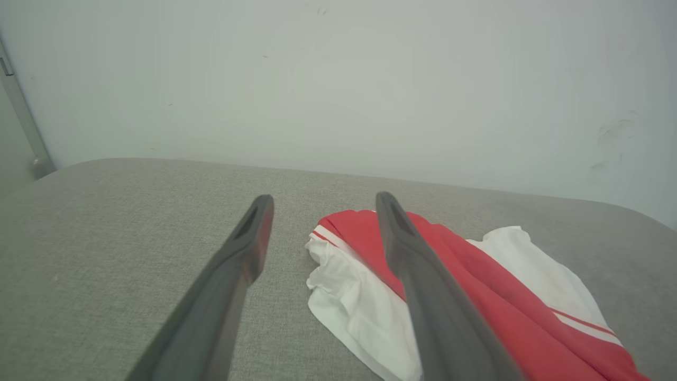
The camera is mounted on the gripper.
[request] From this vantage point, how far off is point [219, 59]?
[reply] roughly 51.7 cm
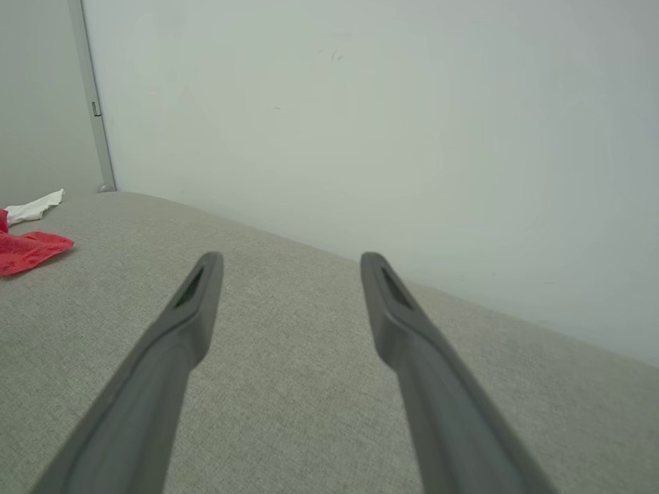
[request] From this vantage point, how far off is point [489, 471]?
[reply] roughly 5.6 cm
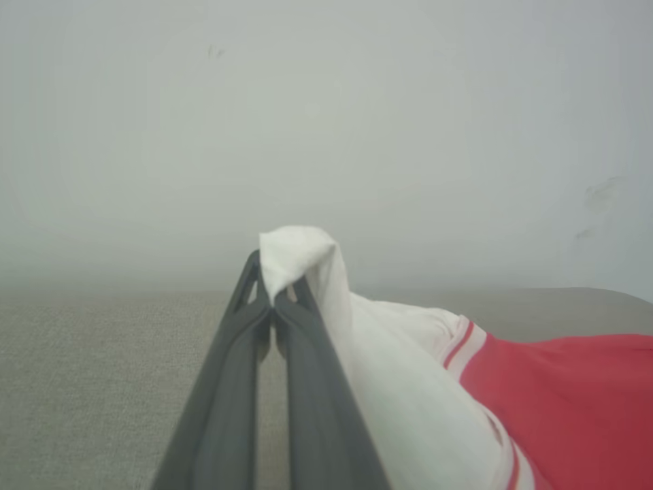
[request] From this vantage point, how far off is point [459, 125]?
[reply] roughly 51.4 cm
